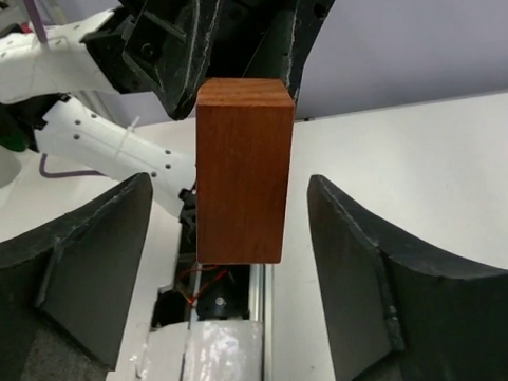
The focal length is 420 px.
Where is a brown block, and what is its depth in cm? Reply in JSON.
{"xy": [245, 115], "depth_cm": 12.4}
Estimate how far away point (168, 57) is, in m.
0.187
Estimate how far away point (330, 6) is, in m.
0.197
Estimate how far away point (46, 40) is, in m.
0.381
